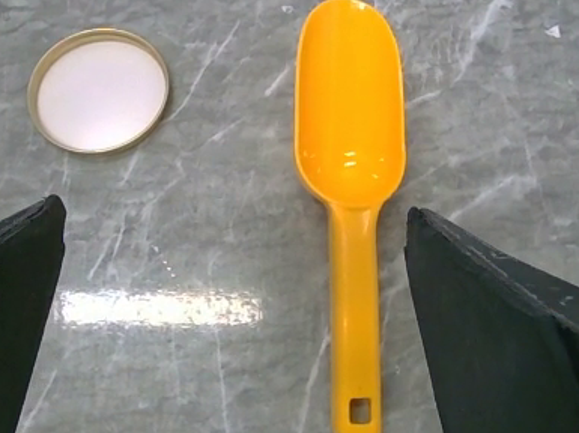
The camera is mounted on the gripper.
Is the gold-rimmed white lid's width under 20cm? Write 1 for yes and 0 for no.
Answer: 1
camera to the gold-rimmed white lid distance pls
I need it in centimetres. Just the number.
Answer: 36.5
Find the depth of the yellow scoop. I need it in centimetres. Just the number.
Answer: 32.7
